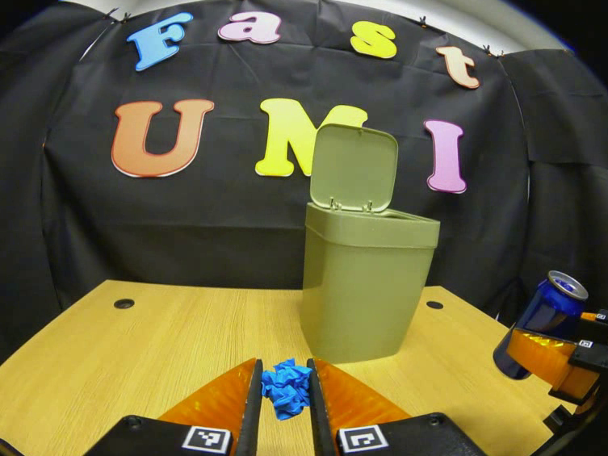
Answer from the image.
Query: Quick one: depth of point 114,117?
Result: Around 53.7 centimetres.
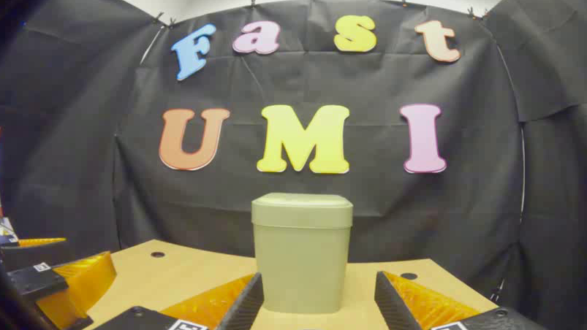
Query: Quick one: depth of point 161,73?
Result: Around 94.9 centimetres.
